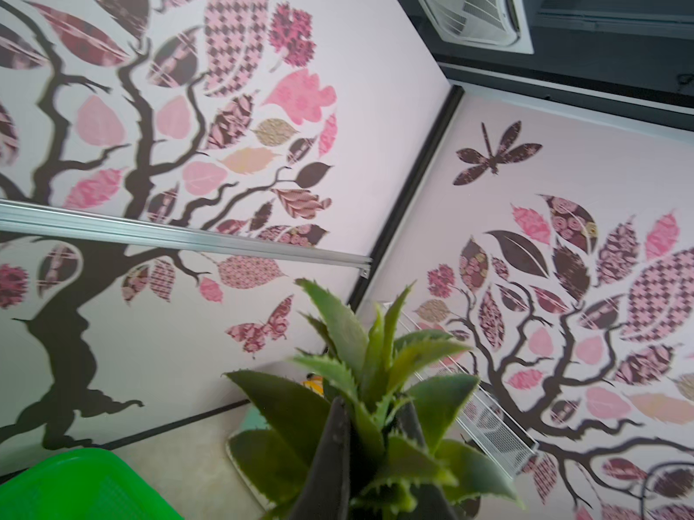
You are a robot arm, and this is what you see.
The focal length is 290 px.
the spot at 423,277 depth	803 mm
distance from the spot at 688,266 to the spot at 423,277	507 mm
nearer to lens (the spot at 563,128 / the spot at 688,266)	The spot at 688,266
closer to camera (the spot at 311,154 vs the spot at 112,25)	The spot at 112,25
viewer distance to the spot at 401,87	647 mm
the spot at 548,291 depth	603 mm
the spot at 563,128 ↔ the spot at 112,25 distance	804 mm
